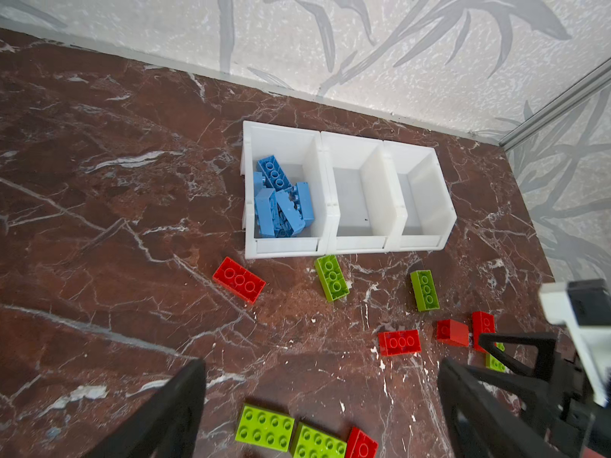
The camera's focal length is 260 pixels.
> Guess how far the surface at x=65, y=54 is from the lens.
Around 423 mm.
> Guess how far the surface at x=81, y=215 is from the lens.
Around 350 mm.
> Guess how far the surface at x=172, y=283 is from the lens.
Around 351 mm.
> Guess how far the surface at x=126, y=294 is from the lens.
Around 333 mm.
